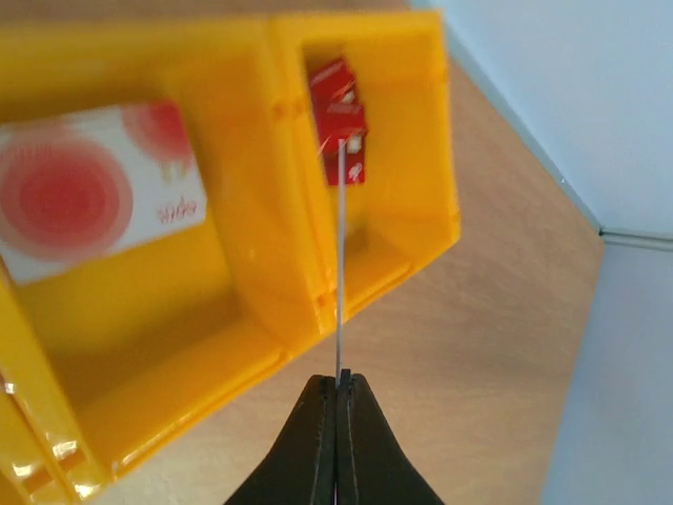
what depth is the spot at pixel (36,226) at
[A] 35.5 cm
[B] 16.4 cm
B
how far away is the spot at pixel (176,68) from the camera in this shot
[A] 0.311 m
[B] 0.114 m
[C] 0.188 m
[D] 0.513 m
C
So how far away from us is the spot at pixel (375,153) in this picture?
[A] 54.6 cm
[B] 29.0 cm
B
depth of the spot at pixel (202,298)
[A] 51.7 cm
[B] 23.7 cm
B
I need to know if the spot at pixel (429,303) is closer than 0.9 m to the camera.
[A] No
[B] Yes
B
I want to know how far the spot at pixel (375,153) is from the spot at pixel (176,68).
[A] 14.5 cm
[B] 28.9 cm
A
